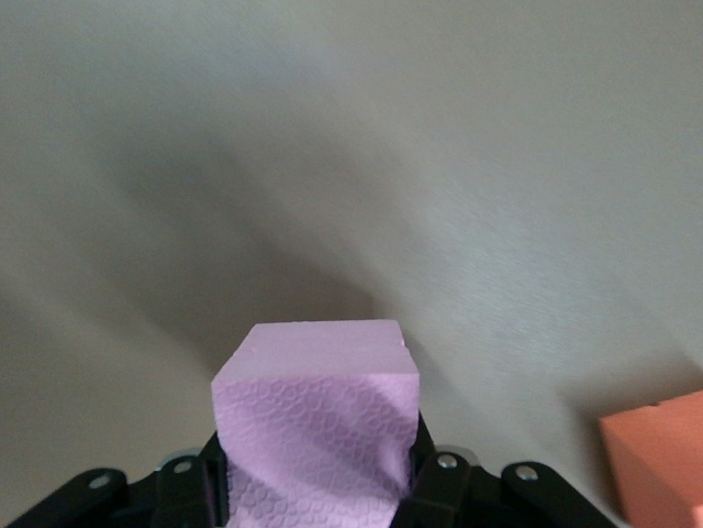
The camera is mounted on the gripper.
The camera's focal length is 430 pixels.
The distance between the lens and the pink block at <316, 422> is 0.118 metres.
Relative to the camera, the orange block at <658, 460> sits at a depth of 0.172 metres.
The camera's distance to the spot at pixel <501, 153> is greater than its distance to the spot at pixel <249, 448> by 0.071 metres.
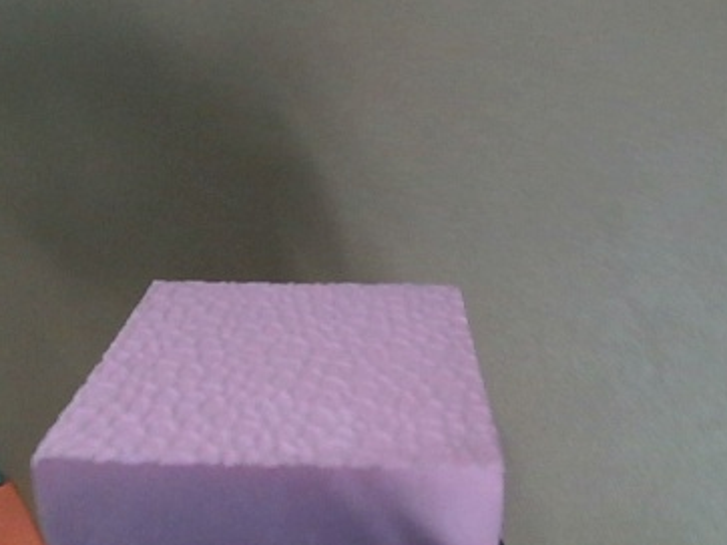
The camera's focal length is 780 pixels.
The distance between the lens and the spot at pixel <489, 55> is 0.257 metres.
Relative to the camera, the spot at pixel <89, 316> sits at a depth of 0.279 metres.
